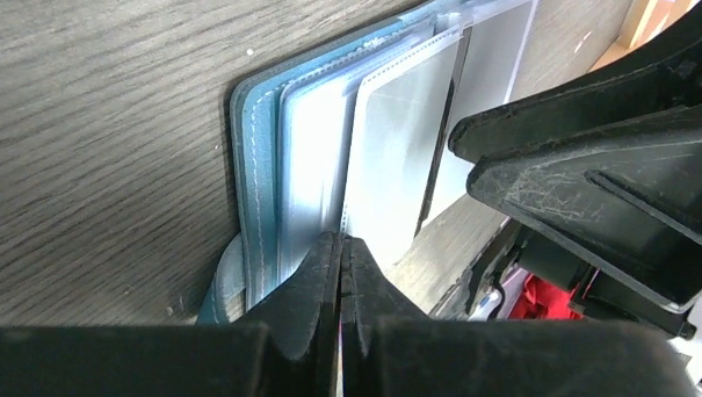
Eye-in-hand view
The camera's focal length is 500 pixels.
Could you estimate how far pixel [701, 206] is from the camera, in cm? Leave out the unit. 15.4
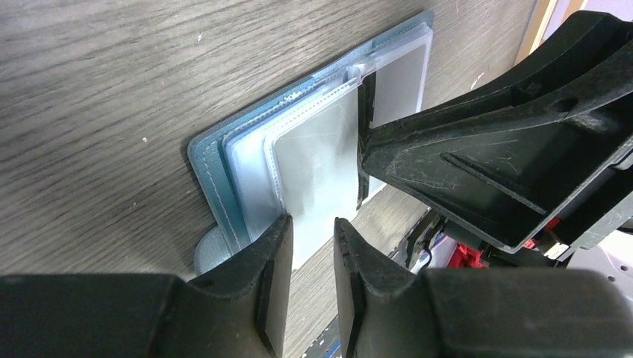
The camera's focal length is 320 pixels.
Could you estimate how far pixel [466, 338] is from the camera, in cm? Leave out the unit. 3.0
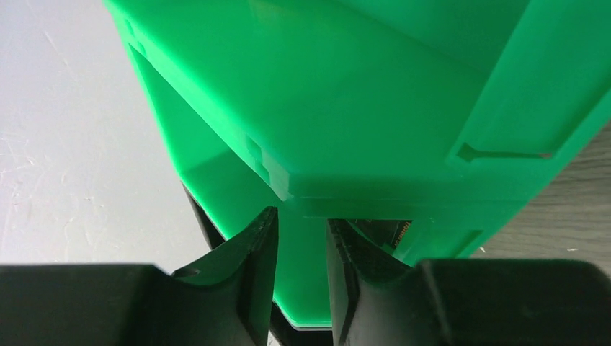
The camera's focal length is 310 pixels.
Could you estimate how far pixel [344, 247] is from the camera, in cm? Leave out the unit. 9.2
